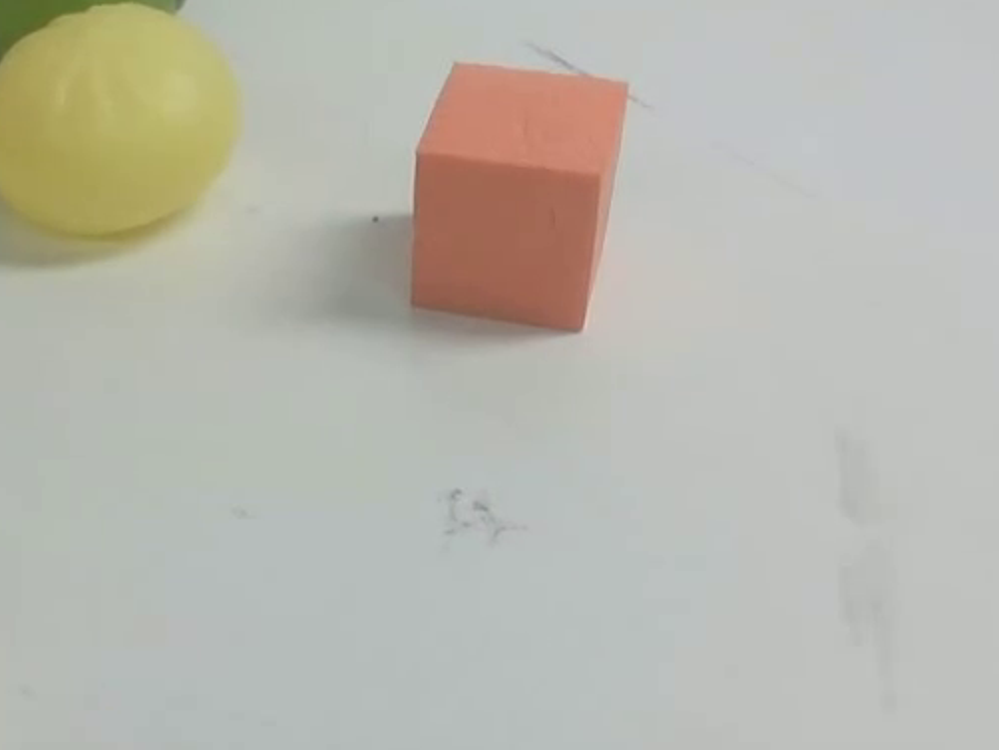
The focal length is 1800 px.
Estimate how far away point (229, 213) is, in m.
0.375
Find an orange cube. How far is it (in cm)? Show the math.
Position in the image: (520, 150)
Opposite edges: (490, 317), (531, 70)
Span in the image = √((531 − 490)² + (317 − 70)²) = 250 px
Real span ≈ 4.6 cm
Distance = focal length × real span ÷ span in the image = 1800 × 4.6 ÷ 250 = 33.1 cm
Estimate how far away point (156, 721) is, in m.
0.279
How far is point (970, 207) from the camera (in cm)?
36.6
